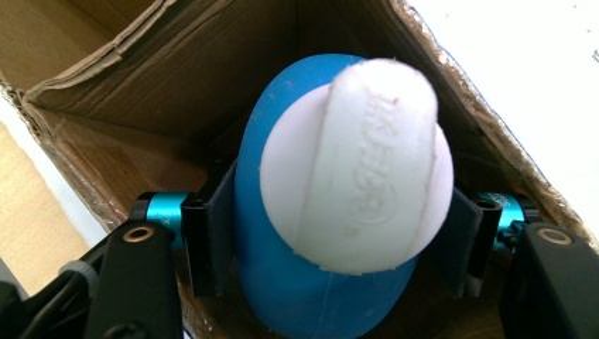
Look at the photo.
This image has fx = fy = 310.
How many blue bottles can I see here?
There is one blue bottle.
Camera distance of the spot at (418, 67)? I need it in centimetres.
Roughly 8.6cm from the viewpoint.
As seen in the photo, which lies farther from the camera: the spot at (445, 318) or the blue bottle at (297, 283)?
The spot at (445, 318) is the more distant one.
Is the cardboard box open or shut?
The cardboard box is open.
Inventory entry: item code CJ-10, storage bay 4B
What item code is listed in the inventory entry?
CJ-10
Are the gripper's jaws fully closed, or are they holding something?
Partly open, holding a bottle
